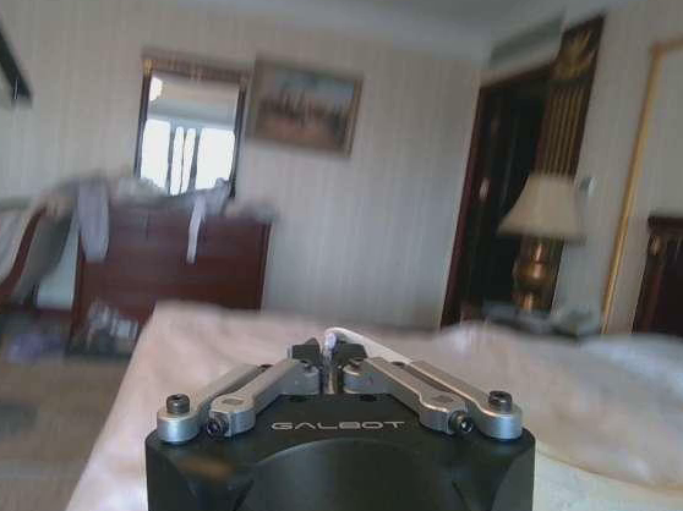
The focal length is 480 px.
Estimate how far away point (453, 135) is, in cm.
384.2
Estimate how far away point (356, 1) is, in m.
3.506
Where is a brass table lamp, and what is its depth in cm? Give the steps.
Position in the image: (544, 214)
Edge pixels: (514, 286), (568, 178)
Size in the image = √((568 − 514)² + (286 − 178)²) = 121 px
Physical size ≈ 63.9 cm
Depth = focal length × physical size ÷ size in the image = 480 × 63.9 ÷ 121 = 253.5 cm
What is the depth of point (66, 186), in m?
2.882
